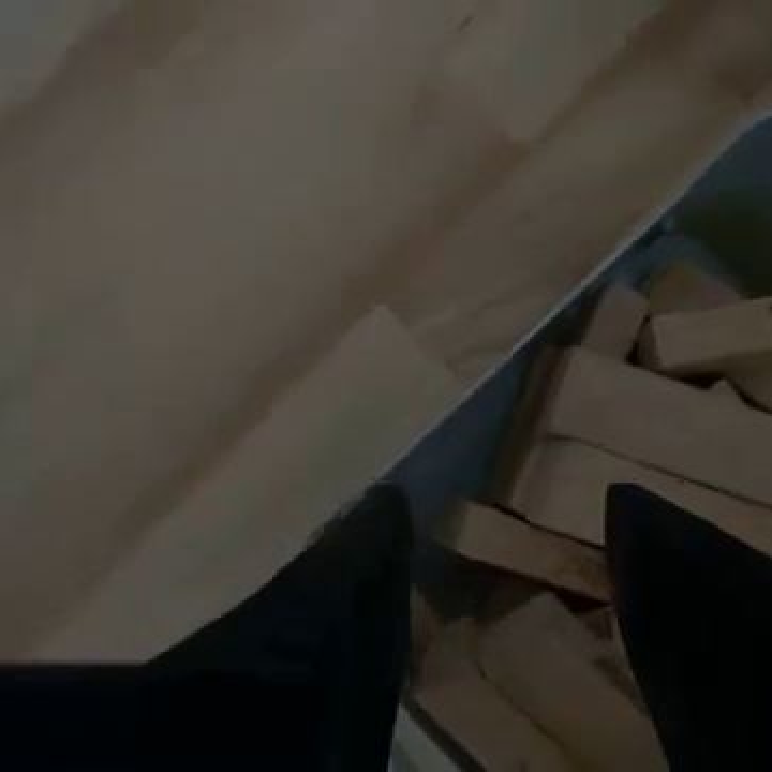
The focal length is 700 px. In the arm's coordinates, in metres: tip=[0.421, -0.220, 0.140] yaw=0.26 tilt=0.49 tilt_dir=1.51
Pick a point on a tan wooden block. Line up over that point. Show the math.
Tan wooden block: pixel (637, 414)
Spot straight below the gripper: (416, 491)
Gap right in the image ≈ 0.055 m
Gap up in the image ≈ 0.023 m
Image right, in the arm's axes = (cos(yaw), sin(yaw)) = (cos(0.26), sin(0.26)) = (0.966, 0.257)
Image up, in the arm's axes = (-sin(yaw), cos(yaw)) = (-0.257, 0.966)
Move = gap right × image right + gap up × image up = 0.055 × (0.966, 0.257) + 0.023 × (-0.257, 0.966) = (0.047, 0.036) m
New position = tip + move = (0.421, -0.220) + (0.047, 0.036) = (0.468, -0.184) m
Distance to move = √(0.047² + 0.036²) = 0.059 m
Lined up already (within 0.02 m)? 0.059 ≥ 0.02, so no
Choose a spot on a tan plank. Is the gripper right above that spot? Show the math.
Tan plank: pixel (374, 395)
Spot straight below the gripper: (416, 491)
Gap right in the image ≈ -0.015 m
Gap up in the image ≈ 0.034 m
Image right, in the arm's axes = (cos(yaw), sin(yaw)) = (cos(0.26), sin(0.26)) = (0.966, 0.257)
Image up, in the arm's axes = (-sin(yaw), cos(yaw)) = (-0.257, 0.966)
Move = gap right × image right + gap up × image up = -0.015 × (0.966, 0.257) + 0.034 × (-0.257, 0.966) = (-0.023, 0.029) m
New position = tip + move = (0.421, -0.220) + (-0.023, 0.029) = (0.398, -0.191) m
Distance to move = √((-0.023)² + 0.029²) = 0.037 m
Lined up (within 0.02 m)? 0.037 ≥ 0.02, so no
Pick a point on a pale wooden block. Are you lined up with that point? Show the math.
Pale wooden block: pixel (766, 331)
Spot straight below the gripper: (416, 491)
Gap right in the image ≈ 0.090 m
Gap up in the image ≈ 0.045 m
Image right, in the arm's axes = (cos(yaw), sin(yaw)) = (cos(0.26), sin(0.26)) = (0.966, 0.257)
Image up, in the arm's axes = (-sin(yaw), cos(yaw)) = (-0.257, 0.966)
Move = gap right × image right + gap up × image up = 0.090 × (0.966, 0.257) + 0.045 × (-0.257, 0.966) = (0.075, 0.067) m
New position = tip + move = (0.421, -0.220) + (0.075, 0.067) = (0.496, -0.153) m
Distance to move = √(0.075² + 0.067²) = 0.101 m
Lined up (within 0.02 m)? 0.101 ≥ 0.02, so no
